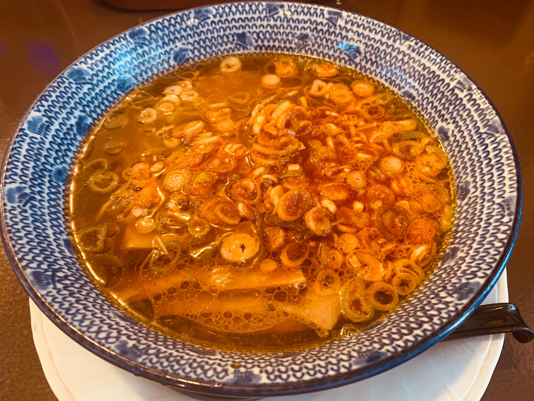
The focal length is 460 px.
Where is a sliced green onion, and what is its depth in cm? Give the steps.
Position in the image: (287, 224)
Edge pixels: (266, 217), (307, 231)
Size in the image = √((307 - 266)² + (231 - 217)²) = 43 px
Physical size ≈ 1.9 cm
Distance = focal length × physical size / size in the image = 460 × 1.9 / 43 = 20.3 cm
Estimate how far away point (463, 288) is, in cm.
15.7
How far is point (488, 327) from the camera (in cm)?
17.3
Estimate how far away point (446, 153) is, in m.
0.222
